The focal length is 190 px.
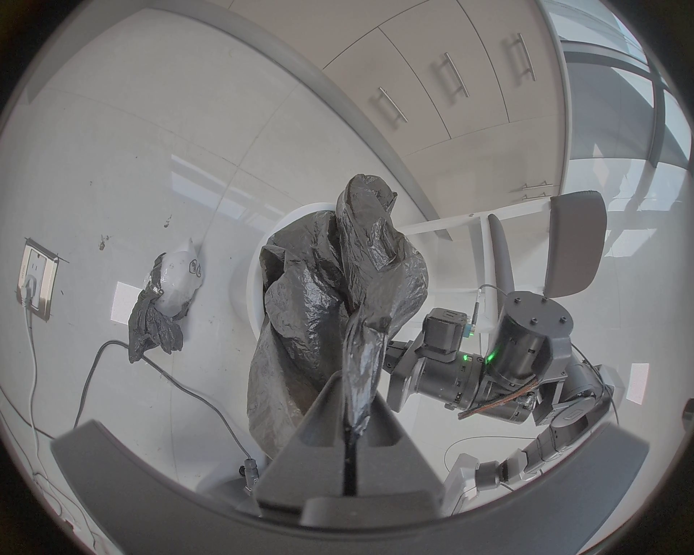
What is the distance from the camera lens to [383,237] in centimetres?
9.6

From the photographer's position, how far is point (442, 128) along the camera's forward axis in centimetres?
50.4

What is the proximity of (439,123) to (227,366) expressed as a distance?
933 millimetres

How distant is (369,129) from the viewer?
0.614 m

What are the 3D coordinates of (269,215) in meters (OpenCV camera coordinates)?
(-0.185, -0.149, 0.413)

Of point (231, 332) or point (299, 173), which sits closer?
point (231, 332)

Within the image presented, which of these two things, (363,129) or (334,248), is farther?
(363,129)

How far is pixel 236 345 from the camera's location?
351 mm

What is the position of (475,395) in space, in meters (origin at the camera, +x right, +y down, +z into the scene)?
(0.117, 0.107, 0.132)

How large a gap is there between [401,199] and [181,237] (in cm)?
92.4

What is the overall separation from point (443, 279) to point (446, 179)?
68.7cm

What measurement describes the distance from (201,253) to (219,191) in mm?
138

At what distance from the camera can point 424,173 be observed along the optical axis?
0.737 meters

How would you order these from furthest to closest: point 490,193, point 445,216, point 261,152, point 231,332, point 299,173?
point 445,216 > point 490,193 > point 299,173 > point 261,152 > point 231,332

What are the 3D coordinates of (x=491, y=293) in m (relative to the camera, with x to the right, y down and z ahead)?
(0.250, 0.027, 0.273)

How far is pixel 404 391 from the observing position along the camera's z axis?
0.503ft

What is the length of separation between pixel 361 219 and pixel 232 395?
0.453 meters

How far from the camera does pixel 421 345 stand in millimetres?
175

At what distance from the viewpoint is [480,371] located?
13.8 centimetres

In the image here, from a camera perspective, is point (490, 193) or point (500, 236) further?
point (490, 193)

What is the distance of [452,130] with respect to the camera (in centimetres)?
49.9

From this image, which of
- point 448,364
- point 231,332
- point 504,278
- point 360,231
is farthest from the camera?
point 231,332

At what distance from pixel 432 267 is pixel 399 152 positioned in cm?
76.8
